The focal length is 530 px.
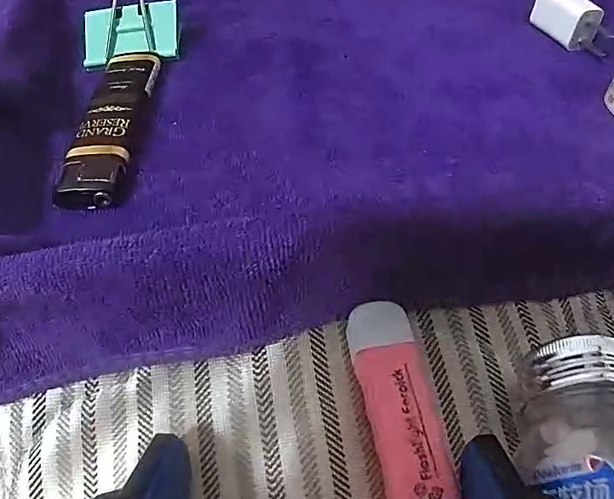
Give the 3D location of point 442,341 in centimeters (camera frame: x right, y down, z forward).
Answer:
(3.8, 2.5, 14.2)

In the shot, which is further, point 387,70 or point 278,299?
point 387,70

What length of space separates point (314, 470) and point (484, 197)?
0.079 meters

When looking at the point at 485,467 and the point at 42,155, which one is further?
the point at 42,155

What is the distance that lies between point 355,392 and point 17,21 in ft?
0.657

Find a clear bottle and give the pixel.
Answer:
[588,451]

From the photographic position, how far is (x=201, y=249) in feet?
0.370

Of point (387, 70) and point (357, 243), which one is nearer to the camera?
point (357, 243)

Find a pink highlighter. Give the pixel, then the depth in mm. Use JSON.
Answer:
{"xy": [417, 468], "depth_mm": 110}

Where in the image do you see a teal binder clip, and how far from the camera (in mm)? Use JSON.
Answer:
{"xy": [132, 36], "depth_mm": 203}

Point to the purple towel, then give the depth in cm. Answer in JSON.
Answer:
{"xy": [336, 145], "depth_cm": 18.0}

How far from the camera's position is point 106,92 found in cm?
18.1

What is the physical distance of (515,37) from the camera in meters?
0.240

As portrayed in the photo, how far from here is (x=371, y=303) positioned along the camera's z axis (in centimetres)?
13.5

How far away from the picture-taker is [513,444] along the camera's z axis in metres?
0.123

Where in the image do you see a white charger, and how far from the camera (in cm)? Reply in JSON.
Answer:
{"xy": [566, 17], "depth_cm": 22.7}

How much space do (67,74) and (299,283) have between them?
15.2 centimetres

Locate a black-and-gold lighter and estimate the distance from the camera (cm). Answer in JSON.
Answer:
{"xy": [104, 136], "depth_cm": 16.7}

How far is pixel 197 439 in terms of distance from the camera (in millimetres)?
123

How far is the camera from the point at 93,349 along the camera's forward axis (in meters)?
0.124

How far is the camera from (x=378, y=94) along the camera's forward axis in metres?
0.199

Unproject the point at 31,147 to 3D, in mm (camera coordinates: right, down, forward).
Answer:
(-98, -39, 167)

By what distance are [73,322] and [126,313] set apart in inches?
0.55
